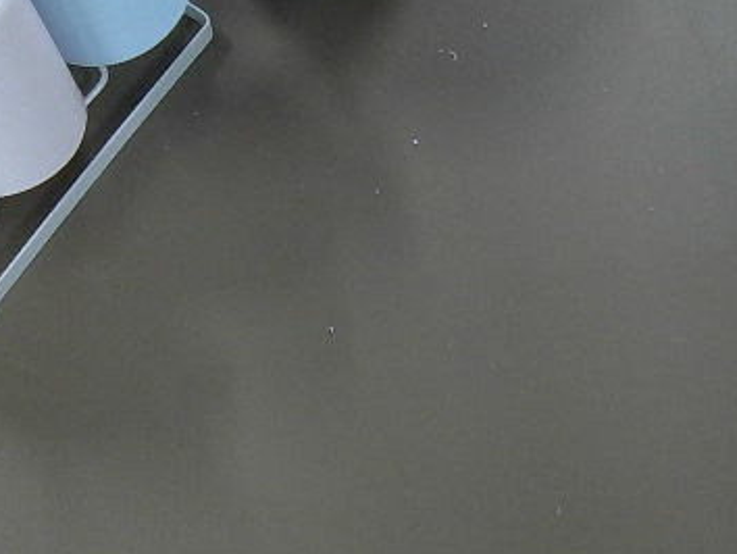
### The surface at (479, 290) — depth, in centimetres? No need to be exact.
50 cm

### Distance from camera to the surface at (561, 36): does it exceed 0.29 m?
yes

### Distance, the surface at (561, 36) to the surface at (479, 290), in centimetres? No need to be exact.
16 cm

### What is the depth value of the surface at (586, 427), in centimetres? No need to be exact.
48 cm

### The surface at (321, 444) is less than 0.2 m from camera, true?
no

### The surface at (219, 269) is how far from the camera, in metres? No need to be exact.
0.50 m

